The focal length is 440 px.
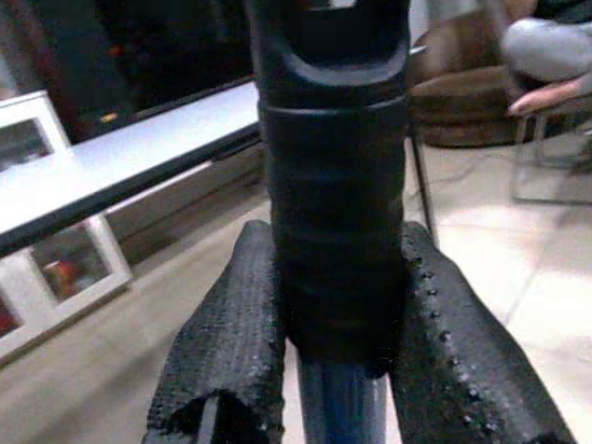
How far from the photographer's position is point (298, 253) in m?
0.073

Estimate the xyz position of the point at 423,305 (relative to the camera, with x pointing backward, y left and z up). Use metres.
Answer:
(-0.068, -0.020, -0.013)

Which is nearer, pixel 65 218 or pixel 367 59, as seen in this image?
pixel 367 59

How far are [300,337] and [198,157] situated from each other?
0.643m

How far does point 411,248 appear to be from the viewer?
0.081m

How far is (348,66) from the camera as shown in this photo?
0.062 metres

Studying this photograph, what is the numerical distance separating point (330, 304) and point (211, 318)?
21 mm

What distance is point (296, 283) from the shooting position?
7.6cm

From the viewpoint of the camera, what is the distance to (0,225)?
539 millimetres

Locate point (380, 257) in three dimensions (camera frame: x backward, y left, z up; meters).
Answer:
(-0.071, -0.014, -0.006)

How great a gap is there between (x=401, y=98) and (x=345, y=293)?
0.106 ft

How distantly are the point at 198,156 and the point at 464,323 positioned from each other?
667mm

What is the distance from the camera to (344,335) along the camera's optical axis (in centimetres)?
7.8

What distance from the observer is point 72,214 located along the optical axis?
57.6cm

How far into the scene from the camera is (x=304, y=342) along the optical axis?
0.274 ft

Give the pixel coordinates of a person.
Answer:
(572, 27)

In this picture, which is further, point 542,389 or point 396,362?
point 396,362

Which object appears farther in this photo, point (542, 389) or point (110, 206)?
point (110, 206)
